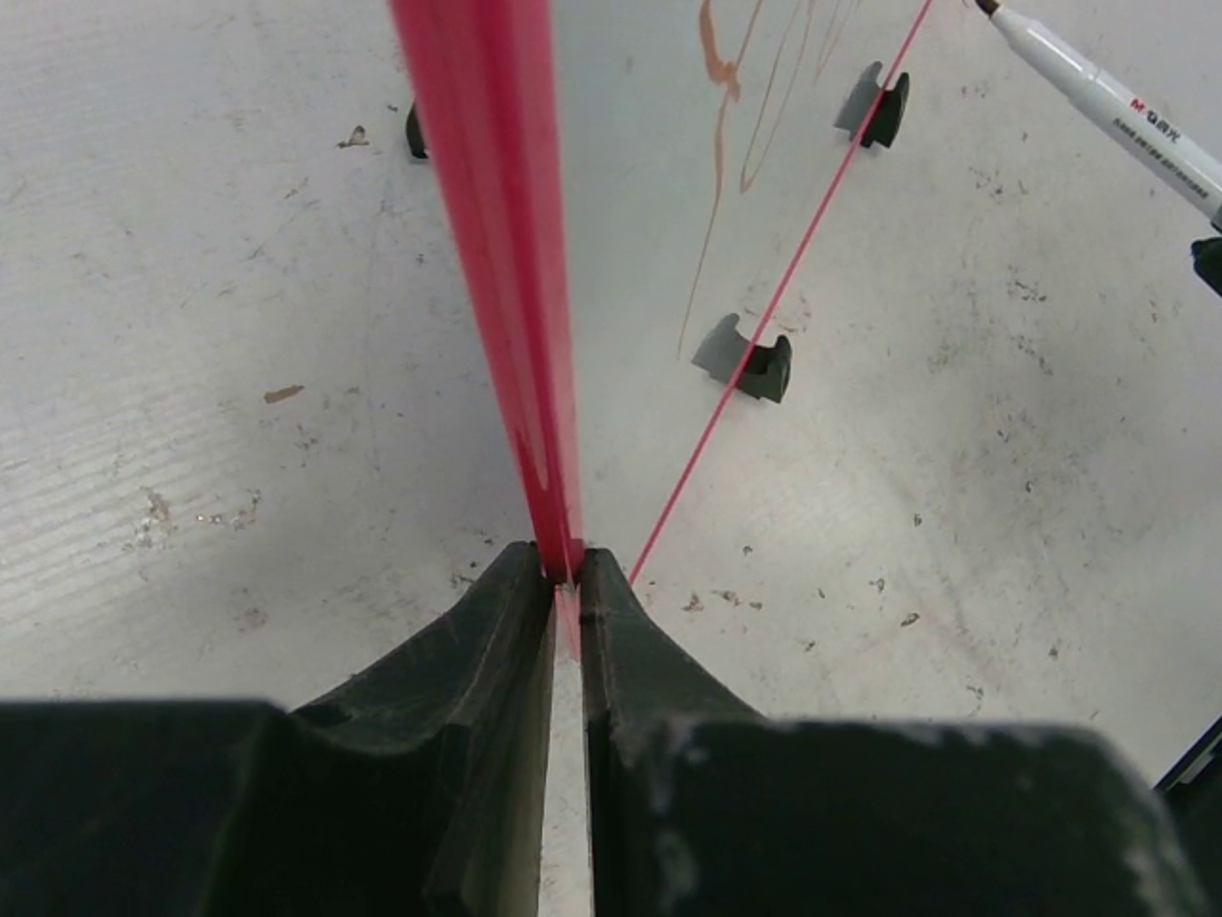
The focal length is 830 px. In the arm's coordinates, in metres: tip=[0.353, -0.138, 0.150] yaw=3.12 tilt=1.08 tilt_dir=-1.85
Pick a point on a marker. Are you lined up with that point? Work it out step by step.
Marker: pixel (1133, 123)
Spot straight below the gripper: (398, 568)
Error right in the picture: about 0.141 m
Error up in the picture: about 0.109 m
Picture right, in the arm's axes = (cos(yaw), sin(yaw)) = (cos(3.12), sin(3.12)) = (-1.000, 0.022)
Picture up, in the arm's axes = (-sin(yaw), cos(yaw)) = (-0.022, -1.000)
Move = error right * picture right + error up * picture up = 0.141 * (-1.000, 0.022) + 0.109 * (-0.022, -1.000) = (-0.143, -0.106) m
New position = tip + move = (0.353, -0.138) + (-0.143, -0.106) = (0.210, -0.244) m
Distance to move = sqrt((-0.143)^2 + (-0.106)^2) = 0.178 m
Lined up (within 0.02 m)? 0.178 >= 0.02, so no
